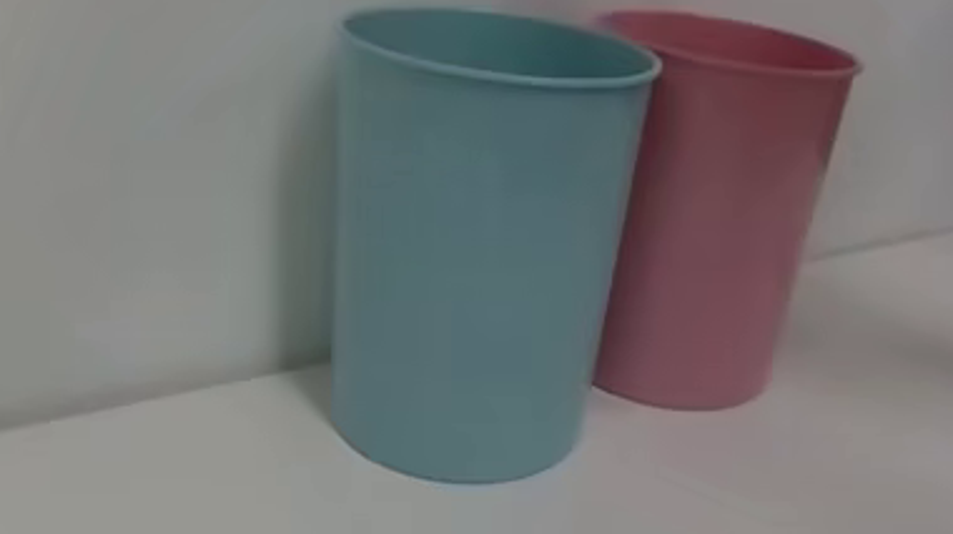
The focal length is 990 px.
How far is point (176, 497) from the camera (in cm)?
45.6
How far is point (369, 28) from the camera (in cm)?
52.1
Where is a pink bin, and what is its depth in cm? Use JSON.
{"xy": [736, 146], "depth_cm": 52.6}
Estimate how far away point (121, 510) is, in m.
0.444
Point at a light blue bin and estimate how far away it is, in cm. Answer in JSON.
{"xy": [482, 204], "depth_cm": 43.9}
